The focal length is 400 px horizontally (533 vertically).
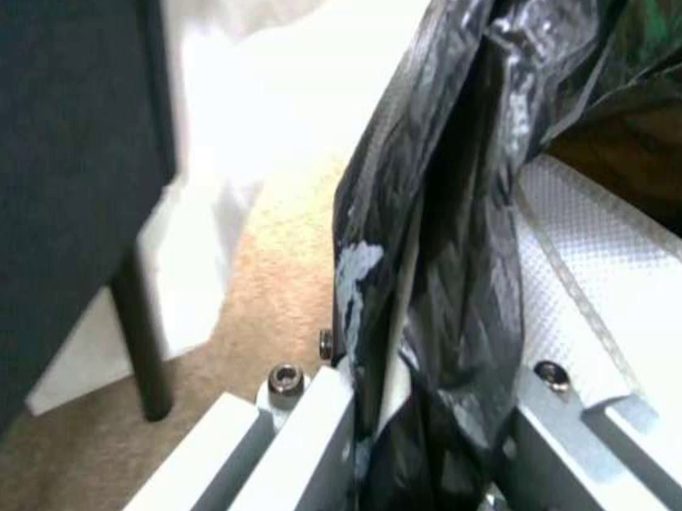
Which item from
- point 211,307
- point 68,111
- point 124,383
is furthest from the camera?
point 124,383

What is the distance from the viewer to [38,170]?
0.14 meters

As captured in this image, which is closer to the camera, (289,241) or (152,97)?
(152,97)

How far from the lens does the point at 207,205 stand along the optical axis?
25.8 cm

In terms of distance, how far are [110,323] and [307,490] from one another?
266mm

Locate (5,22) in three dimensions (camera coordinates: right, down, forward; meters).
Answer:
(-0.097, -0.051, 0.117)

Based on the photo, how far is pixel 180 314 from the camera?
306 mm

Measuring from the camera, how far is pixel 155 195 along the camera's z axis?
0.751 feet

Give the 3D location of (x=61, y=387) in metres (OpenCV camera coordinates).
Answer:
(-0.217, 0.077, 0.314)

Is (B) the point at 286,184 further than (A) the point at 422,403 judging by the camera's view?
Yes

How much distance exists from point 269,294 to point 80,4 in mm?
319

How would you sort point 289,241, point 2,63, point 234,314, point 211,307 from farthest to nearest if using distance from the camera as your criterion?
point 289,241 → point 234,314 → point 211,307 → point 2,63

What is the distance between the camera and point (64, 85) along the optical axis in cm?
14.4

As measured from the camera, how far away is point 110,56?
0.16 meters

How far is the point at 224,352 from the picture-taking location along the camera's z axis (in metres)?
0.40

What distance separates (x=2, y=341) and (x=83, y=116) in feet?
0.23

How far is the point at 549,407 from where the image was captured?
78mm

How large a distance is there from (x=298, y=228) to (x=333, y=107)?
21.4 cm

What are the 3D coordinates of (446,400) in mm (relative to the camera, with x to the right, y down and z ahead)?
(21, 21, 79)

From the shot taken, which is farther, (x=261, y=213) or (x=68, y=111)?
(x=261, y=213)

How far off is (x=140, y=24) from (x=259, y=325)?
280mm

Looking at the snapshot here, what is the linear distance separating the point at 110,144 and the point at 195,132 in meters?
0.06

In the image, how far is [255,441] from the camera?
80mm
